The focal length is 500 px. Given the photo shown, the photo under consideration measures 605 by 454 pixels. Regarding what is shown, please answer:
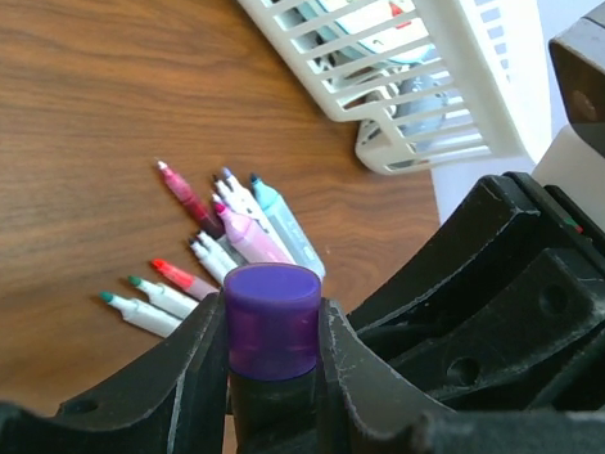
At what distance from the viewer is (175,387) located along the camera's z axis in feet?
0.270

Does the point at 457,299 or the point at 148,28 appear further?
the point at 148,28

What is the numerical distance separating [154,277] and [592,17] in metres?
0.238

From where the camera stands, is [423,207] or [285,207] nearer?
[285,207]

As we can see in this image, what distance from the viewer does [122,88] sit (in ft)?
0.949

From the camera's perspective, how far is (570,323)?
13.0 cm

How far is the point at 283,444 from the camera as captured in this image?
15.5cm

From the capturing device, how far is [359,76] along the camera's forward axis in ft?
1.443

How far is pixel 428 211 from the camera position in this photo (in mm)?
627

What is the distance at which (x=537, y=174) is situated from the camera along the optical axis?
0.571ft

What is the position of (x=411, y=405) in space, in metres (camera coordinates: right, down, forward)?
(0.016, 0.027, 0.075)

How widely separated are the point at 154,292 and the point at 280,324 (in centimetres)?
16.1

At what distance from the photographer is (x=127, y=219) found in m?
0.278

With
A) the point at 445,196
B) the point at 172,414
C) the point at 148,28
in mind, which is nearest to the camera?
the point at 172,414

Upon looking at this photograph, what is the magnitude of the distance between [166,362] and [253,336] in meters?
0.044

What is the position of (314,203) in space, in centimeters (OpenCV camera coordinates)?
(1.0, -2.0, 42.8)

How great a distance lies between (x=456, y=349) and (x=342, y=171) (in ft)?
1.105

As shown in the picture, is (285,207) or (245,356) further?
(285,207)

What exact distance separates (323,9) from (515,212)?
286 millimetres

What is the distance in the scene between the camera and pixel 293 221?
37.4 cm

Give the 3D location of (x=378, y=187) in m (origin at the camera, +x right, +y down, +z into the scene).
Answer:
(0.080, -0.042, 0.528)

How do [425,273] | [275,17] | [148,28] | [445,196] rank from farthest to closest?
1. [445,196]
2. [275,17]
3. [148,28]
4. [425,273]

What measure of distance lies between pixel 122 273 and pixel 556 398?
0.697 feet
